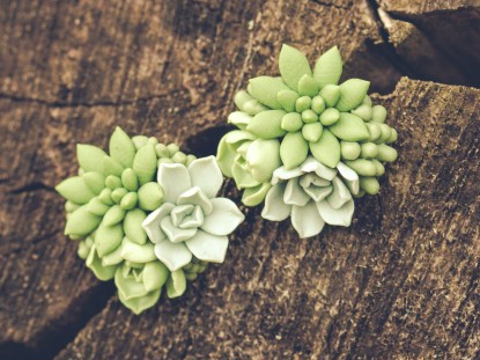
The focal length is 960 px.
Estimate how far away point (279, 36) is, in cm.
12.3
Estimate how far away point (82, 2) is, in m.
0.13
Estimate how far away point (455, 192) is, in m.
0.12
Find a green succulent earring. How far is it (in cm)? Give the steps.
Location: (307, 144)
Endpoints: (300, 234), (320, 56)
Size in the image = √((320 - 300)² + (234 - 56)²) = 179 px
Real size ≈ 2.2 cm
Distance from the camera = focal length × real size / size in the image = 960 × 2.2 / 179 = 11.8 cm
